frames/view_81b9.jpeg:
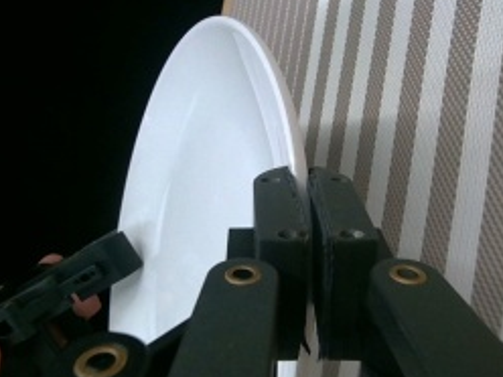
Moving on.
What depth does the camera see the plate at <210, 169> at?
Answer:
Depth: 189 millimeters.
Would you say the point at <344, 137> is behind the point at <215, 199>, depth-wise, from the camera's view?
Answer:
Yes.
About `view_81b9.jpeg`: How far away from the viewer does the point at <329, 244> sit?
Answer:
73 millimeters or so.
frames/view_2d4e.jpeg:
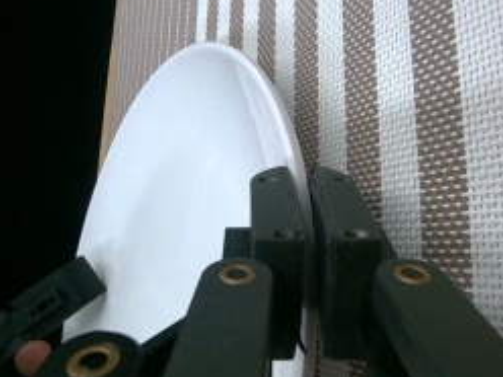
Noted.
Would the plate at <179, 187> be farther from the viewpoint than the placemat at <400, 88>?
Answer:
Yes.
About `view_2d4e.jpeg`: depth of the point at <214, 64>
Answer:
Roughly 164 millimeters.
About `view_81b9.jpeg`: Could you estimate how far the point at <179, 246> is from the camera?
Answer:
Roughly 214 millimeters.
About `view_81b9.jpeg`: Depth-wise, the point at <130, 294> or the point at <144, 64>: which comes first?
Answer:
The point at <130, 294> is closer.
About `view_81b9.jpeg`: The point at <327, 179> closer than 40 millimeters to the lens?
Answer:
No.
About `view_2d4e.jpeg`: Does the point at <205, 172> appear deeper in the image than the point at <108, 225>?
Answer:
No.
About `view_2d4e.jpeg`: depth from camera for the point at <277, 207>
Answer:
Roughly 83 millimeters.
